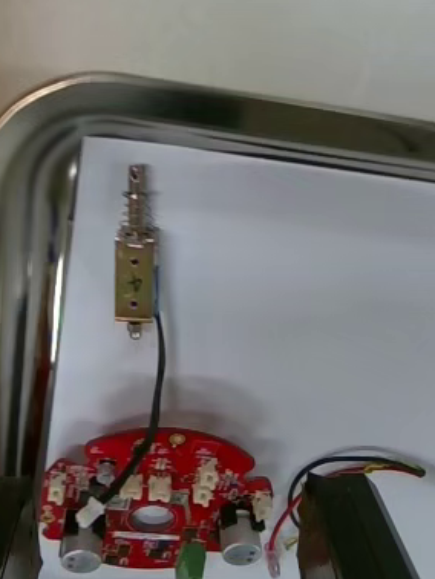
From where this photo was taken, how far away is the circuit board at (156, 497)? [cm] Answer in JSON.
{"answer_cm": 24.0}
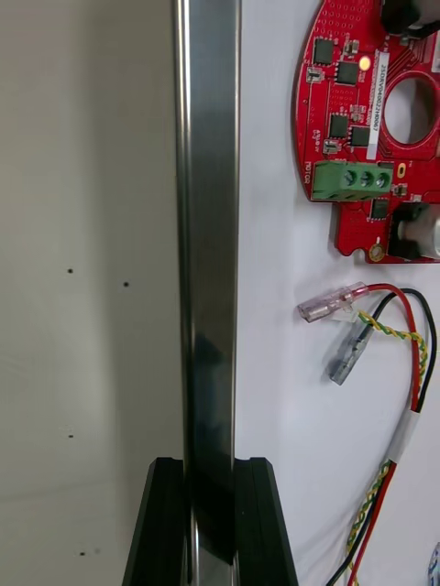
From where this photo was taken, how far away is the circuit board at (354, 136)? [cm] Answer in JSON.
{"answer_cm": 15.1}
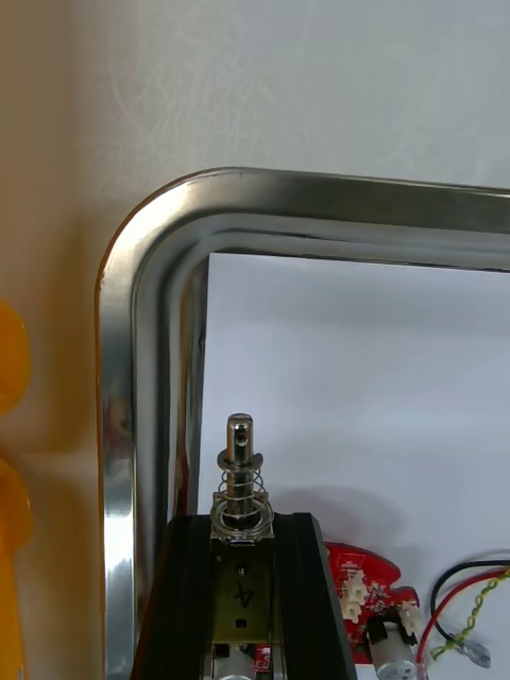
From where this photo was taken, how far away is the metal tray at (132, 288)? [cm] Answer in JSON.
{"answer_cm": 11.6}
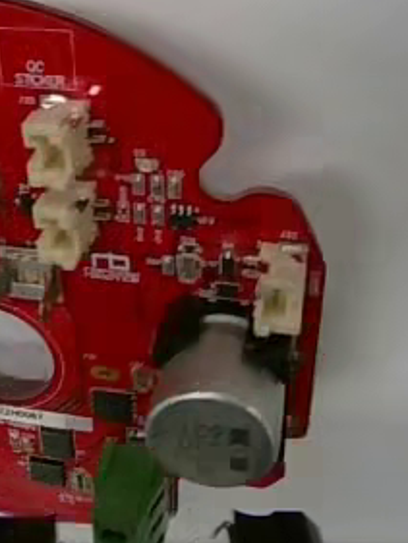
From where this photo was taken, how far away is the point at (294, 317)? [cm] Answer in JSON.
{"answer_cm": 10.1}
